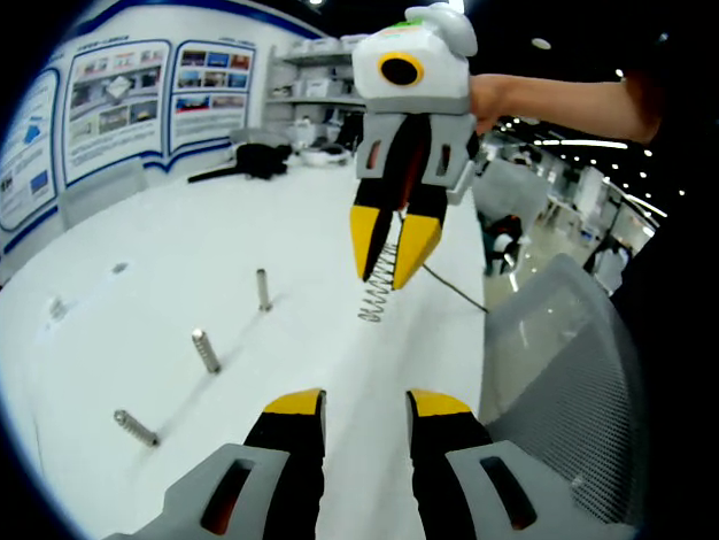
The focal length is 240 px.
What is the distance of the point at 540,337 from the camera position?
0.761 feet

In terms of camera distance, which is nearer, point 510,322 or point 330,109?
point 510,322

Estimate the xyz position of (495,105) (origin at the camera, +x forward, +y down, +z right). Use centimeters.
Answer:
(16.3, -15.6, 12.7)

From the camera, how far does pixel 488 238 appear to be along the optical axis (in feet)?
3.089

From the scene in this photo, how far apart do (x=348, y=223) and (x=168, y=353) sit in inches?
17.37

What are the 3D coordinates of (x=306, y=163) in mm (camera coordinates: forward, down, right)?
(1059, -504, -253)

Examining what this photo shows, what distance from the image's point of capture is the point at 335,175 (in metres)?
0.961

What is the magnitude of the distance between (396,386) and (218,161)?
2.619m

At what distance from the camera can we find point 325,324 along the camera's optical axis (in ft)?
0.940

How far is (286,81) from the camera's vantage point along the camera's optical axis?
88.70 inches

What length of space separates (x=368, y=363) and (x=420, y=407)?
0.553 ft

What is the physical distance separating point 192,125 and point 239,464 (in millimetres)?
2483

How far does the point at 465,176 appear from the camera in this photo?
13.4 cm

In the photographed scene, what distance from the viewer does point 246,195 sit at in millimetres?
629

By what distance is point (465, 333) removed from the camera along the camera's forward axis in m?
0.303

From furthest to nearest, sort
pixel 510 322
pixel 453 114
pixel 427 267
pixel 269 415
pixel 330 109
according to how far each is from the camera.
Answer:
pixel 330 109
pixel 427 267
pixel 510 322
pixel 453 114
pixel 269 415

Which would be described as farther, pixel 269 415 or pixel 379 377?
pixel 379 377
